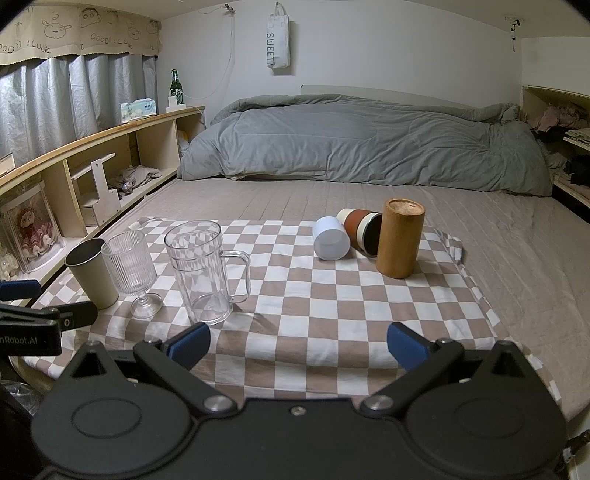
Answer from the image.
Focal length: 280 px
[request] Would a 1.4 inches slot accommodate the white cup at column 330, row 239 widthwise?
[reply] no
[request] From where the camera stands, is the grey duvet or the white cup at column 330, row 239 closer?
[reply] white cup
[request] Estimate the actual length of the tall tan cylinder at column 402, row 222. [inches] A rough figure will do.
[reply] 5
